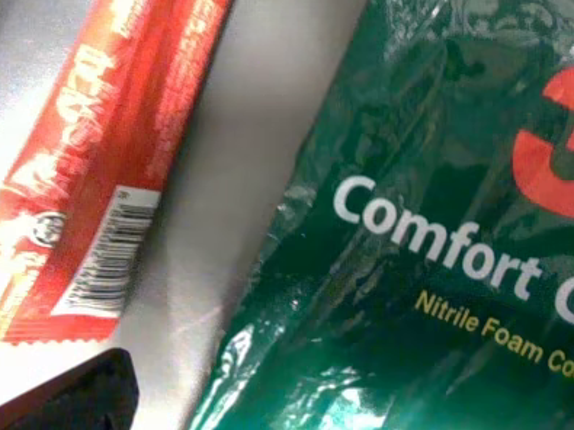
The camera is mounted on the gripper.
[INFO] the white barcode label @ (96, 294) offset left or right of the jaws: Left by 5.7 centimeters.
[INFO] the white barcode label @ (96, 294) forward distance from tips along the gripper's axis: 1.5 centimeters.
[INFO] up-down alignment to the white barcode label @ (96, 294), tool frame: Up by 0.9 centimeters.
